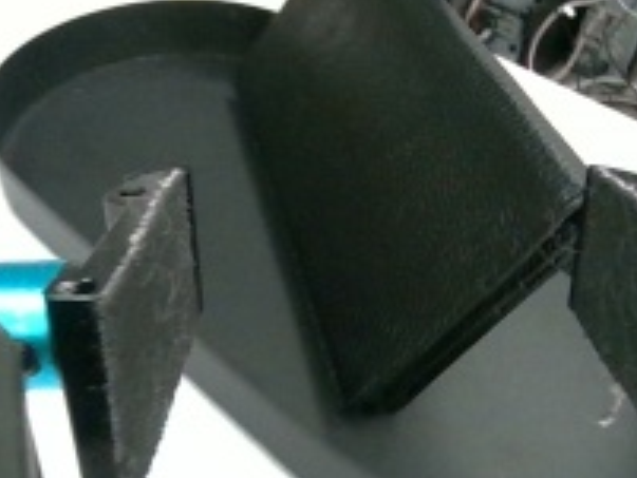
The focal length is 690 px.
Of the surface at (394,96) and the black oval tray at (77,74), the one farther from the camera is the black oval tray at (77,74).
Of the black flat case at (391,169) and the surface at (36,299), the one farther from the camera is the black flat case at (391,169).
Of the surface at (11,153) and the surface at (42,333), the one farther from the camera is the surface at (11,153).
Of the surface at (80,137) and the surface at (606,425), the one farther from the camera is the surface at (80,137).
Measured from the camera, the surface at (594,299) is 11.0 cm away.
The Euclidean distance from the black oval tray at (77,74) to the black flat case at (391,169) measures 18.4 cm.
